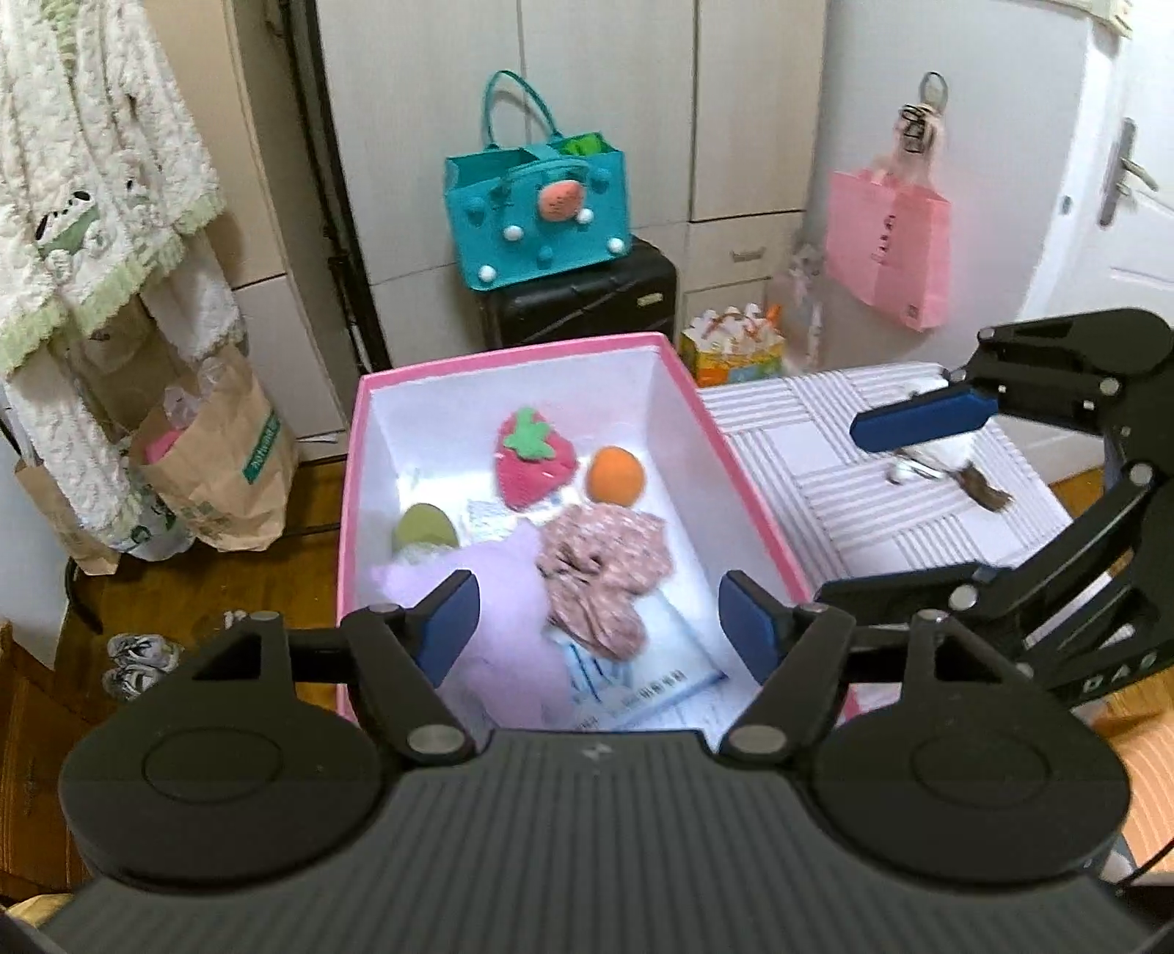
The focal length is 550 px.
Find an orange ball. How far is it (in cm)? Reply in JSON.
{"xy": [617, 475], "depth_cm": 36.8}
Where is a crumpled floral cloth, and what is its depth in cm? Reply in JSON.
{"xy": [606, 569], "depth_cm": 27.1}
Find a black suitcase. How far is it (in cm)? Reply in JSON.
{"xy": [580, 301], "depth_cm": 88.9}
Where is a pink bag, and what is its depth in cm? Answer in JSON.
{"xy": [888, 246], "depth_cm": 88.8}
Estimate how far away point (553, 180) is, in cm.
75.5
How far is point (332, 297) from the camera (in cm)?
114.1
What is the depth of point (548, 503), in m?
0.359
